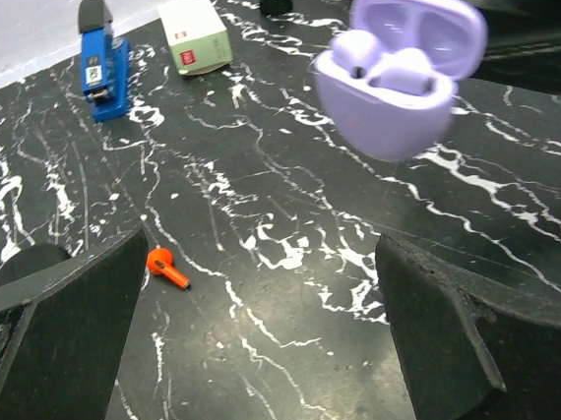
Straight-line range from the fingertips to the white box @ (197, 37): 27.4 centimetres.
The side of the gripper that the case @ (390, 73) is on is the right.
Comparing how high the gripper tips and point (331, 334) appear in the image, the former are higher.
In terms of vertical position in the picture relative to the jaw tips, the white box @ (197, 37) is further up.
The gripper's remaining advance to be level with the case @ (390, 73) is 1.6 centimetres.
